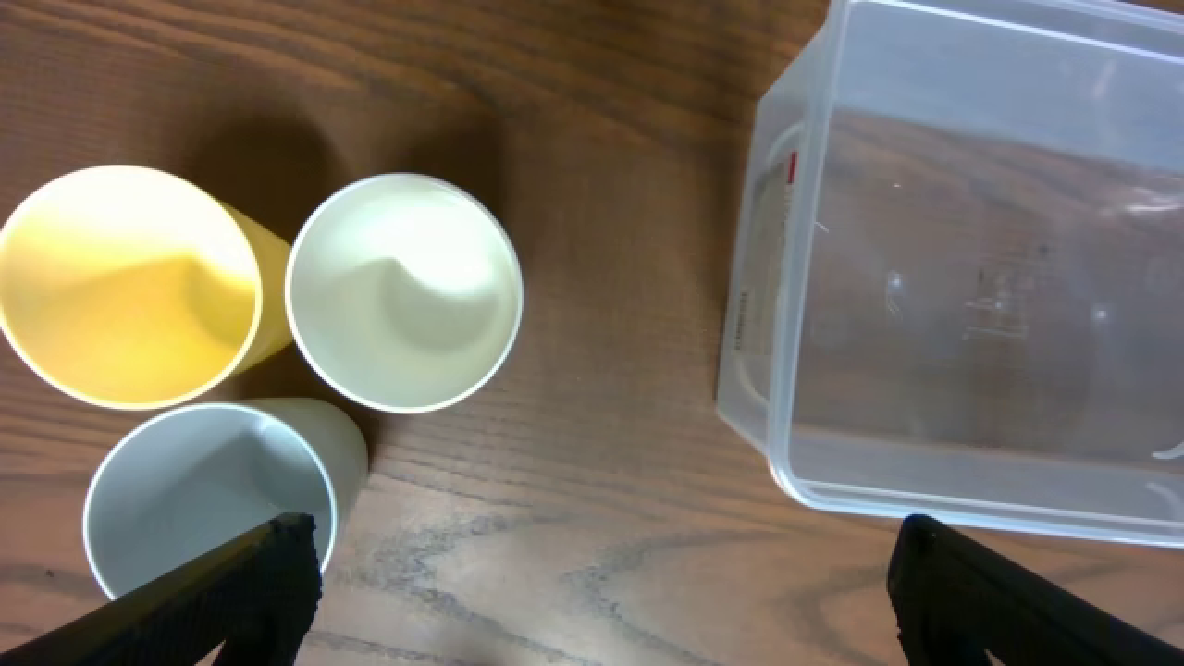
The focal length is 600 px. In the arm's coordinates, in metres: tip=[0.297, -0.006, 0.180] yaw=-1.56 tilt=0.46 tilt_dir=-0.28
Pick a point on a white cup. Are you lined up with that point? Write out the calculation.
White cup: at (228, 463)
Going straight down, the gripper lands at: (538, 398)
Error right in the picture ≈ -0.133 m
Error up in the picture ≈ -0.027 m
Picture right, in the arm's axes = (cos(yaw), sin(yaw)) = (cos(-1.56), sin(-1.56)) = (0.011, -1.000)
Picture up, in the arm's axes = (-sin(yaw), cos(yaw)) = (1.000, 0.011)
Move = error right × picture right + error up × picture up = -0.133 × (0.011, -1.000) + (-0.027) × (1.000, 0.011) = (-0.028, 0.133) m
Goal = tip + move = (0.297, -0.006) + (-0.028, 0.133) = (0.269, 0.127) m
Distance to move = √((-0.028)² + 0.133²) = 0.136 m
Lined up (within 0.02 m)? 0.136 ≥ 0.02, so no
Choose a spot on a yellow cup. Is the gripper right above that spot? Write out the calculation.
Yellow cup: at (141, 269)
Going straight down, the gripper lands at: (538, 398)
Error right in the picture ≈ -0.158 m
Error up in the picture ≈ 0.055 m
Picture right, in the arm's axes = (cos(yaw), sin(yaw)) = (cos(-1.56), sin(-1.56)) = (0.011, -1.000)
Picture up, in the arm's axes = (-sin(yaw), cos(yaw)) = (1.000, 0.011)
Move = error right × picture right + error up × picture up = -0.158 × (0.011, -1.000) + 0.055 × (1.000, 0.011) = (0.053, 0.159) m
Goal = tip + move = (0.297, -0.006) + (0.053, 0.159) = (0.350, 0.153) m
Distance to move = √(0.053² + 0.159²) = 0.168 m
Lined up (within 0.02 m)? 0.168 ≥ 0.02, so no
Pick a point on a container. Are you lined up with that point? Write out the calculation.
Container: at (951, 359)
Going straight down, the gripper lands at: (538, 398)
Error right in the picture ≈ 0.213 m
Error up in the picture ≈ 0.018 m
Picture right, in the arm's axes = (cos(yaw), sin(yaw)) = (cos(-1.56), sin(-1.56)) = (0.011, -1.000)
Picture up, in the arm's axes = (-sin(yaw), cos(yaw)) = (1.000, 0.011)
Move = error right × picture right + error up × picture up = 0.213 × (0.011, -1.000) + 0.018 × (1.000, 0.011) = (0.020, -0.213) m
Goal = tip + move = (0.297, -0.006) + (0.020, -0.213) = (0.317, -0.219) m
Distance to move = √(0.020² + (-0.213)²) = 0.214 m
Lined up (within 0.02 m)? 0.214 ≥ 0.02, so no
